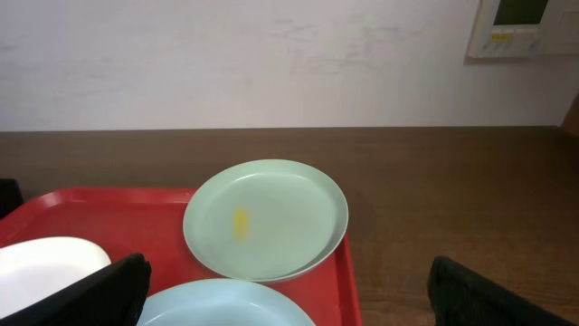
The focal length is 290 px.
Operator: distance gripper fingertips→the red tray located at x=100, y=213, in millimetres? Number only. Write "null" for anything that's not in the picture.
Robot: 378
